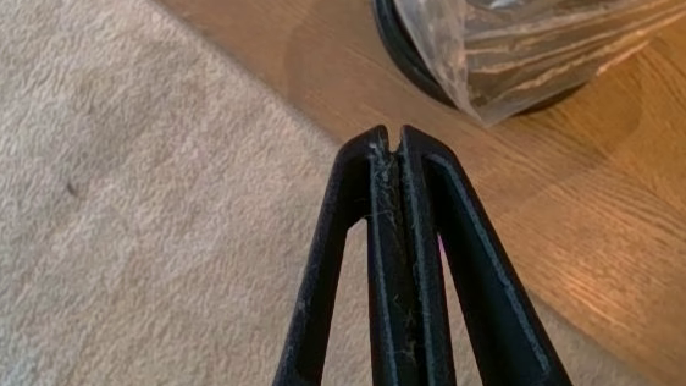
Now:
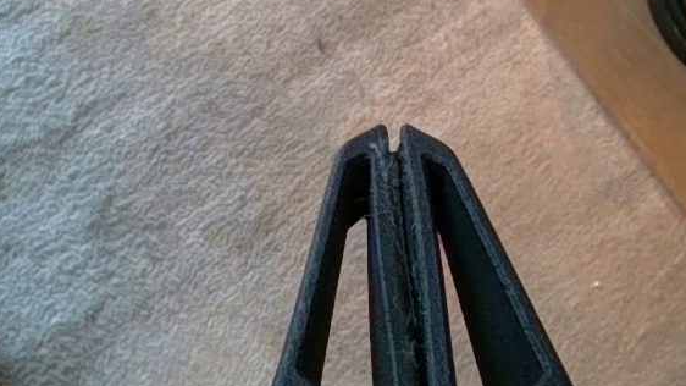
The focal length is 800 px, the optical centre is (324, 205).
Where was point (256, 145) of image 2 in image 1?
[35, 312]
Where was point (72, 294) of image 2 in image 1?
out of view
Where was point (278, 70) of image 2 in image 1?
[37, 227]
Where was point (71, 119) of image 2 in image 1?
out of view
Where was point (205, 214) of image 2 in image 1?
out of view
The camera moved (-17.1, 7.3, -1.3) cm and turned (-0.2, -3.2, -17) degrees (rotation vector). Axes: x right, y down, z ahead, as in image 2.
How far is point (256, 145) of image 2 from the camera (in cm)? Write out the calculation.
In image 1: (35, 312)
Lens distortion: small
Without the rotation = (35, 312) rotated by (0.2, 3.2, 17) degrees = (66, 226)
Disparity in x = 66 − 256 = -190 px
Pixels from centre = 66 − 324 = -258 px
Depth = (focal length × move right − pixels from centre × move ahead) ÷ disparity = (800 × (-17.1) − (-258) × (-1.3)) ÷ (-190) = (-13680 − 335.4) ÷ (-190) = -14015.4 ÷ (-190) = 73.8 cm
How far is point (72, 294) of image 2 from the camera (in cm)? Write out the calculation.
In image 1: out of view, so can't triangulate
Estimated depth ≈ 70.8 cm
